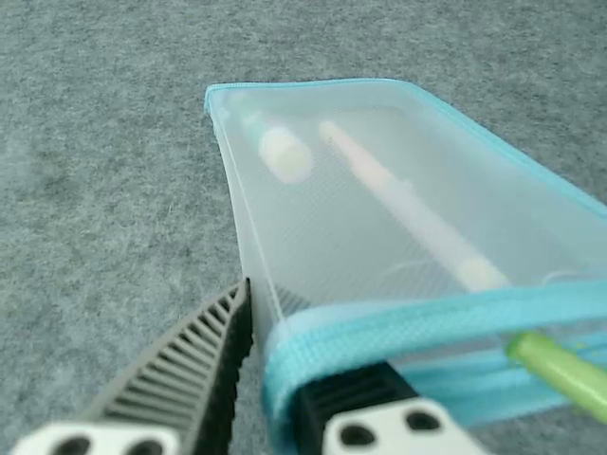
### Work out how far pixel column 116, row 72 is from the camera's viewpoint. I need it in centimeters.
Looks like 28.4 centimeters.

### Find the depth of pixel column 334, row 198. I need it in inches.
Estimated at 8.0 inches.

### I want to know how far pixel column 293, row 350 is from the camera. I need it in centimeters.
The camera is 9.0 centimeters from pixel column 293, row 350.

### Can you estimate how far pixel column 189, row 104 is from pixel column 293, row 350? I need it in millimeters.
220 millimeters

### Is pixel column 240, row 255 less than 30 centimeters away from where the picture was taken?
Yes.

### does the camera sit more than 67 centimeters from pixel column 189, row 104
No.

